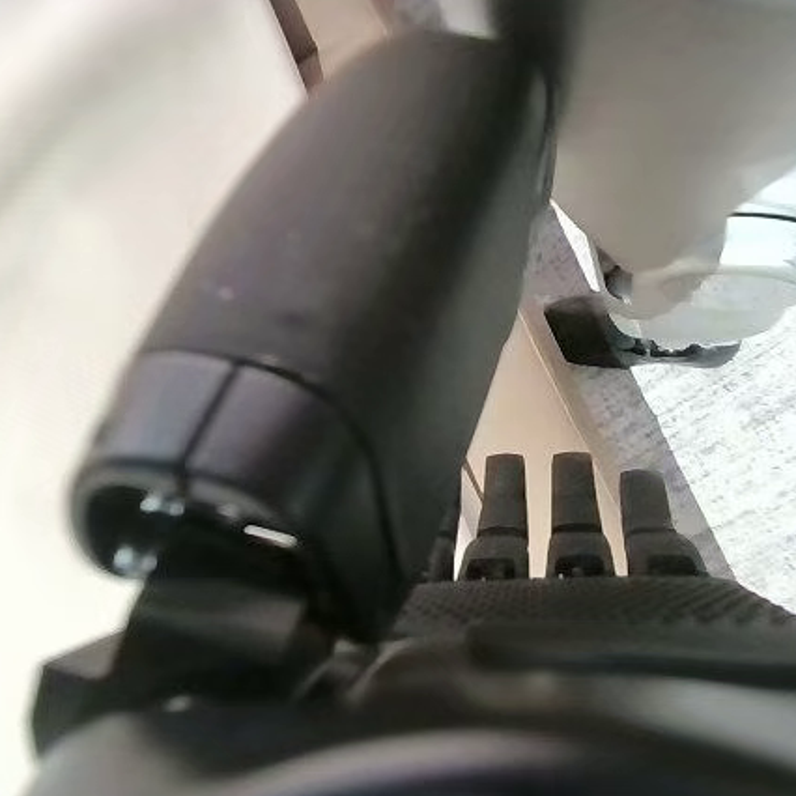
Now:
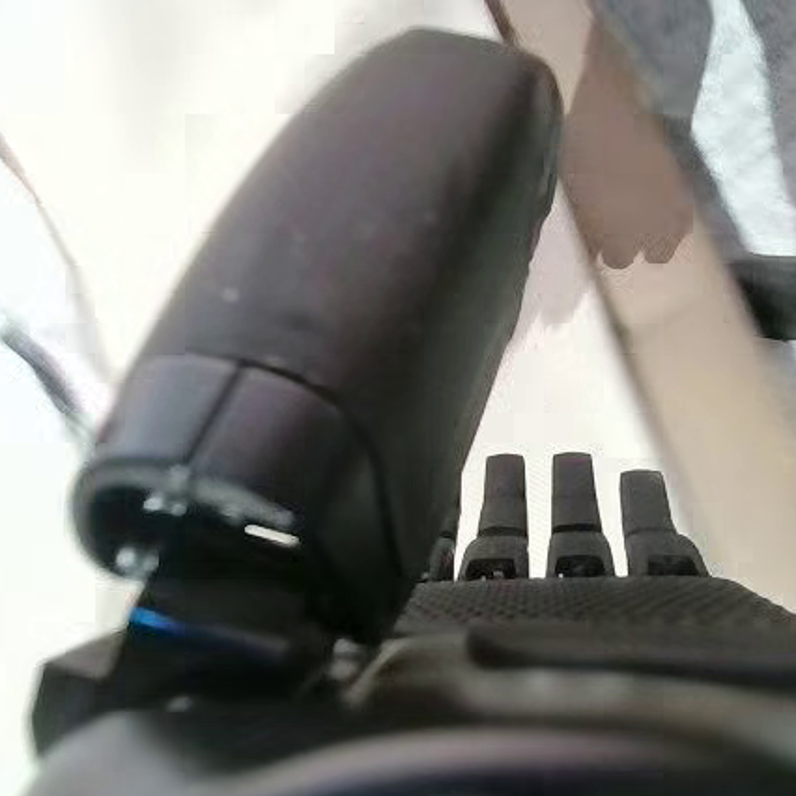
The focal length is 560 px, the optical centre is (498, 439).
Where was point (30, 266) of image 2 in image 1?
out of view
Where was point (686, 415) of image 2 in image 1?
[487, 424]
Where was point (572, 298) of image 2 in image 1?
hidden
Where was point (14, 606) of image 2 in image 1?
out of view
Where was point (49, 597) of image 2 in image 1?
out of view
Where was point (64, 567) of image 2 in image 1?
out of view
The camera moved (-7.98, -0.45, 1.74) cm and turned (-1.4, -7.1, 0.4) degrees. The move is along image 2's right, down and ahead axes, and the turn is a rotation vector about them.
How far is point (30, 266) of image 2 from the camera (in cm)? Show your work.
Match in image 1: out of view, so can't triangulate
Depth ≈ 33.1 cm
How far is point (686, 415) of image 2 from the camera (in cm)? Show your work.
Match in image 1: (487, 424)
Lens distortion: small
With the camera's turn undone = (487, 424) rotated by (1.4, 7.1, -0.4) degrees = (556, 410)
Disparity in x = 556 - 686 = -130 px
Pixels from centre = 556 - 498 = 58 px
Depth = (focal length · move right - pixels from centre · move ahead) / disparity = (560 · (-7.98) - 58 · 1.74) / (-130) = (-4468.8 - 100.92) / (-130) = -4569.72 / (-130) = 35.2 cm
